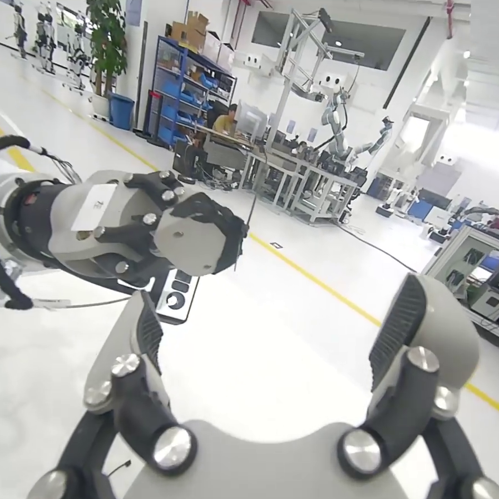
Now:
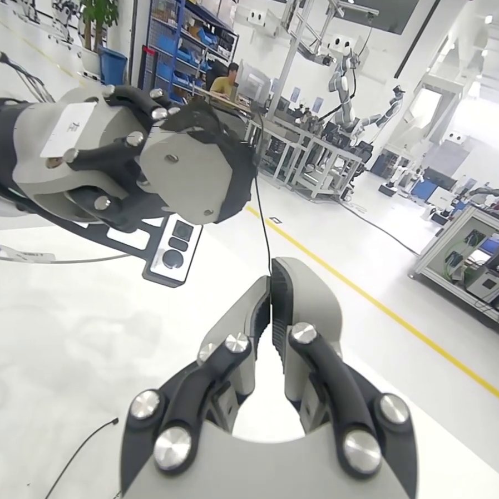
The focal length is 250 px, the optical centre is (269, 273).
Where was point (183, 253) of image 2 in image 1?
[185, 294]
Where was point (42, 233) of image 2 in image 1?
[58, 275]
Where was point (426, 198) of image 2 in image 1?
[423, 217]
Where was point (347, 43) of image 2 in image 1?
[337, 80]
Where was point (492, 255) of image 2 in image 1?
[493, 272]
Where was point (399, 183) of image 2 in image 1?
[395, 204]
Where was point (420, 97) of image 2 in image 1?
[409, 124]
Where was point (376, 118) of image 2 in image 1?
[368, 146]
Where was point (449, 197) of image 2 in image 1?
[445, 216]
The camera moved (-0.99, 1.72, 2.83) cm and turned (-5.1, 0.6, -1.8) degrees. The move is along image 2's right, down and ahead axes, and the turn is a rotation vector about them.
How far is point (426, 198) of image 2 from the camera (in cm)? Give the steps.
In image 1: (423, 217)
Lens distortion: small
With the camera's turn undone = (423, 217) rotated by (5.1, -0.6, 1.8) degrees = (425, 199)
Disparity in x = 425 − 426 = -1 px, too small to triangulate
Estimated depth ≈ 552.5 cm
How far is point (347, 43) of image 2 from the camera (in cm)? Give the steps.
In image 1: (337, 80)
Lens distortion: small
With the camera's turn undone = (337, 80) rotated by (5.1, -0.6, 1.8) degrees = (346, 45)
Disparity in y = 45 − 43 = 2 px, too small to triangulate
Estimated depth ≈ 316.7 cm
